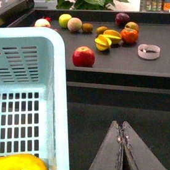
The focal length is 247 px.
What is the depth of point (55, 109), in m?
0.349
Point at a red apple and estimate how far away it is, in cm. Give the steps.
Location: (84, 56)
Opposite edges: (72, 56), (94, 56)
Size in pixels = 94 - 72 = 22 px
Physical size: about 9.2 cm
Distance from the camera = focal length * physical size / size in pixels = 247 * 9.2 / 22 = 103.3 cm
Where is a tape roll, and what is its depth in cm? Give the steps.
Location: (148, 50)
Opposite edges: (137, 51), (160, 53)
Size in pixels = sqrt((160 - 137)^2 + (53 - 51)^2) = 23 px
Physical size: about 9.9 cm
Distance from the camera = focal length * physical size / size in pixels = 247 * 9.9 / 23 = 106.3 cm
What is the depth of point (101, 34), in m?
1.298
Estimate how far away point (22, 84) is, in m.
0.526
